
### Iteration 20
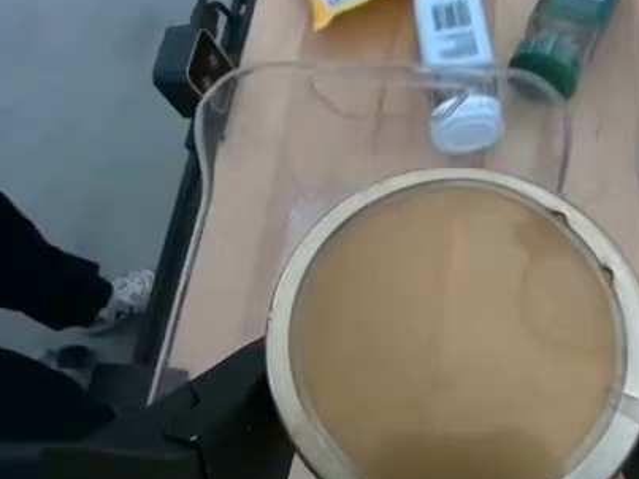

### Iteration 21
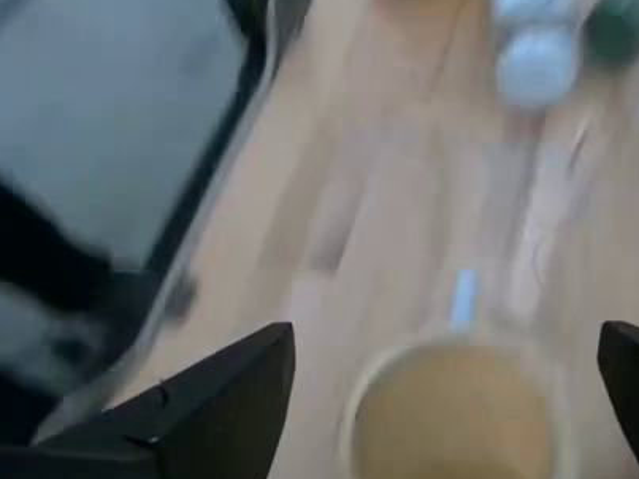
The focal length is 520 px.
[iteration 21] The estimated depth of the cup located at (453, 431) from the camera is 12.1 cm.
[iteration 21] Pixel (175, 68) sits 167.4 cm from the camera.
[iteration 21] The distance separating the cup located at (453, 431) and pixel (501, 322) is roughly 13.4 cm.
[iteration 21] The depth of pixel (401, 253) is 27.4 cm.
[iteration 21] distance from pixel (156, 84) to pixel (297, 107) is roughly 144.5 cm
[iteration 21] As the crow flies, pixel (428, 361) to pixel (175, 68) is 170.6 cm.
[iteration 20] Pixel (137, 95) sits 154.4 cm from the camera.
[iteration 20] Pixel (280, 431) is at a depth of 8.4 cm.
